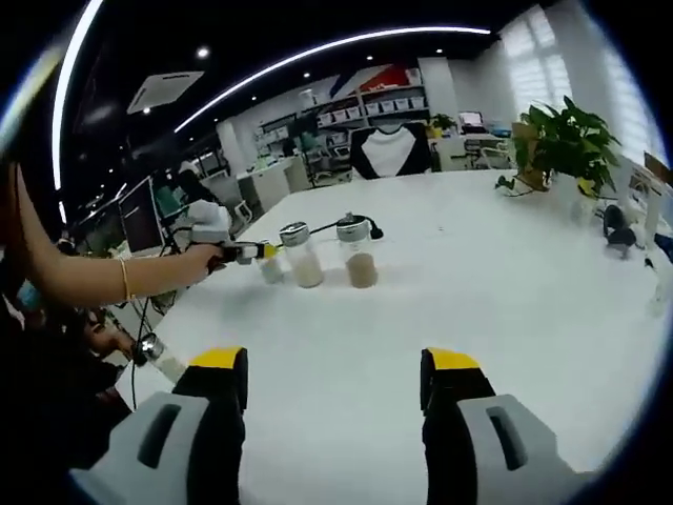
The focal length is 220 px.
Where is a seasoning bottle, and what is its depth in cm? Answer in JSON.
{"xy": [296, 236], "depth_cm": 38.7}
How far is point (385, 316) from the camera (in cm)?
33.0
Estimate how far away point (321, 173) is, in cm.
478.7
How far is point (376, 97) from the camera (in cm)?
384.3
